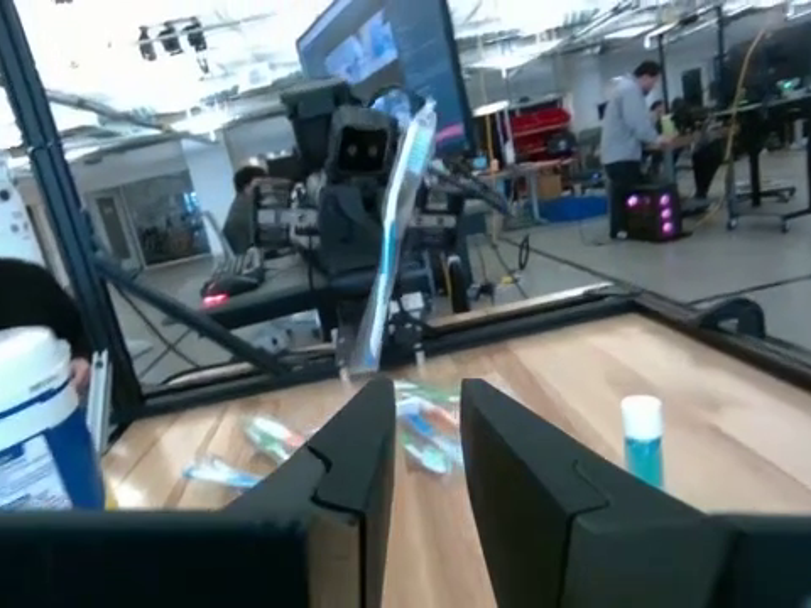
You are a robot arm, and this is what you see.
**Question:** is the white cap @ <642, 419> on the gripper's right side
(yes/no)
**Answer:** yes

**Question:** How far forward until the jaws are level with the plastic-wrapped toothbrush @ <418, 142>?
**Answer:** 11.1 in

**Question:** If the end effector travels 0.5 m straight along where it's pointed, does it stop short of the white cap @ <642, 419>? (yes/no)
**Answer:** no

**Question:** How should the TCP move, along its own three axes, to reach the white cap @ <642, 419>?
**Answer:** right by 6.0 in, down by 5.1 in, forward by 7.7 in

